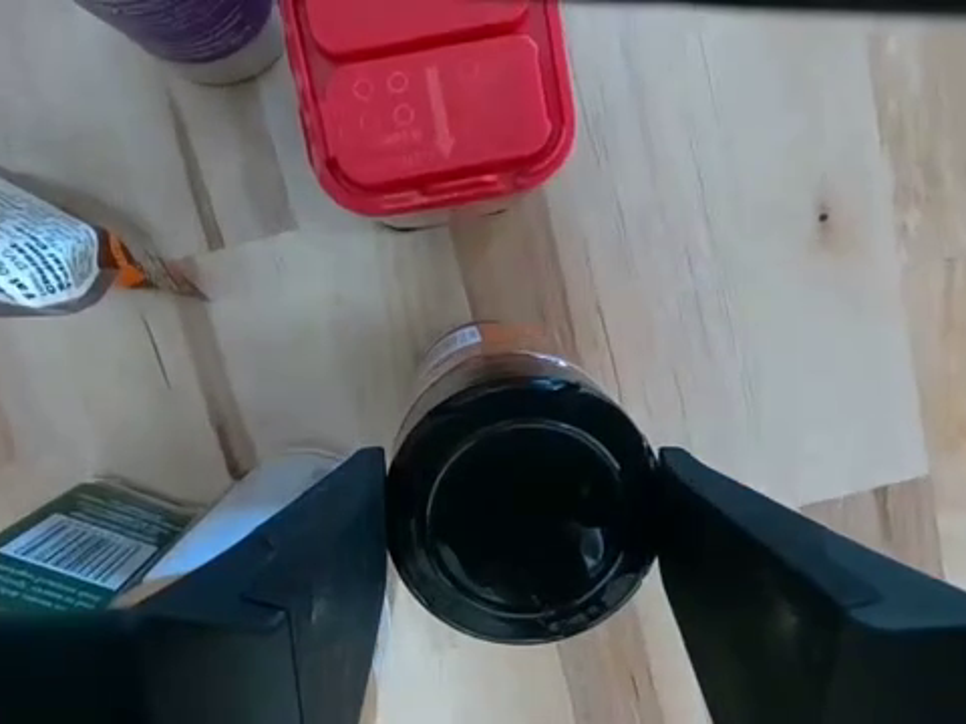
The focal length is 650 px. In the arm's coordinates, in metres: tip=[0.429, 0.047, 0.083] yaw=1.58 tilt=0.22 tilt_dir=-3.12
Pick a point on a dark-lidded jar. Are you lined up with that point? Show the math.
Dark-lidded jar: pixel (520, 505)
Going straight down, the gripper lands at: (521, 475)
Offset right in the image ≈ -0.001 m
Offset up in the image ≈ 0.001 m
Image right, in the arm's axes = (cos(yaw), sin(yaw)) = (cos(1.58), sin(1.58)) = (-0.009, 1.000)
Image up, in the arm's axes = (-sin(yaw), cos(yaw)) = (-1.000, -0.009)
Move = offset right × image right + offset up × image up = -0.001 × (-0.009, 1.000) + 0.001 × (-1.000, -0.009) = (-0.001, -0.001) m
New position = tip + move = (0.429, 0.047) + (-0.001, -0.001) = (0.428, 0.046) m
Distance to move = √((-0.001)² + (-0.001)²) = 0.001 m
Lined up (within 0.02 m)? 0.001 < 0.02, so yes
